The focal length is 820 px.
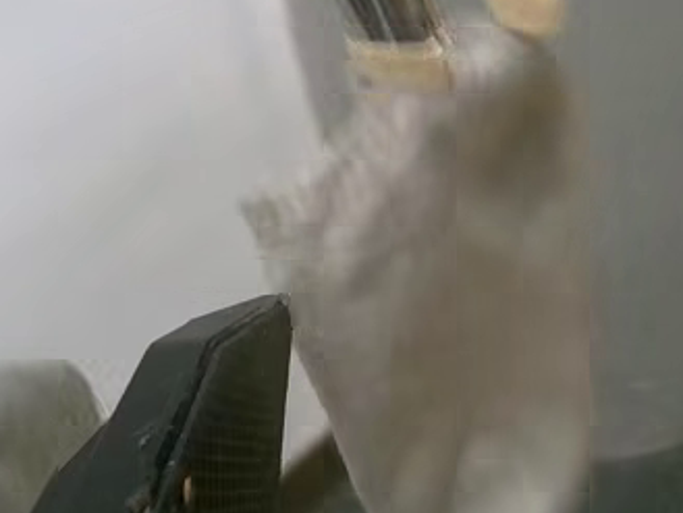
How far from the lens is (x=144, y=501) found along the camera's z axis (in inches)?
2.67

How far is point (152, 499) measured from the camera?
6.8cm

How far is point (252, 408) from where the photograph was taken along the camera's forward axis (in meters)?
0.092

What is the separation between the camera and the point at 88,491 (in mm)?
70

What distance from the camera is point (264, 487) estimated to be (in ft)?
0.308

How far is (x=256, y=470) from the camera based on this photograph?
9.2cm
